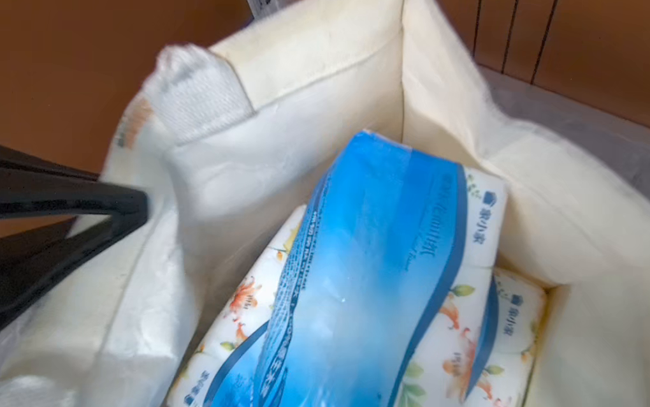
<question>Identify whichever of the spot at (229, 333) and the spot at (157, 248) lies farther from the camera.</question>
<answer>the spot at (229, 333)</answer>
<question>how far away is the blue pack at pixel (339, 330) from the camera in this shot</question>
<answer>15.4 cm</answer>
<question>how far away is the spot at (249, 129) from the camera in this shot</question>
<answer>20.6 cm</answer>
